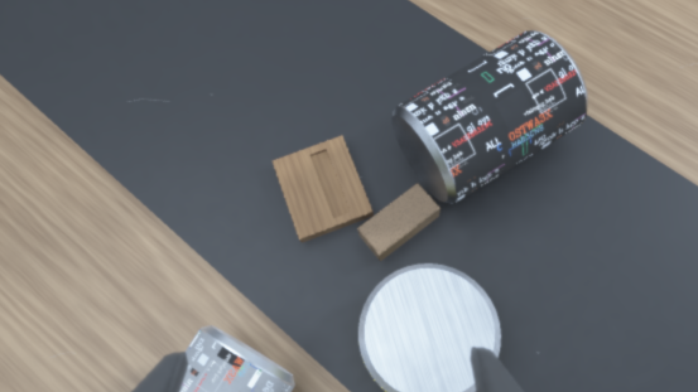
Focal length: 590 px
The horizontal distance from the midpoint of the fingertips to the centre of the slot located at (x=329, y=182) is 148 millimetres.
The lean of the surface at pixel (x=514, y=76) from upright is 89°.
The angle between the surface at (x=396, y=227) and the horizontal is 0°.
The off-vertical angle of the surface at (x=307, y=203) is 90°.
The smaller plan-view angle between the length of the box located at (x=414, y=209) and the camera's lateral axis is 37°.
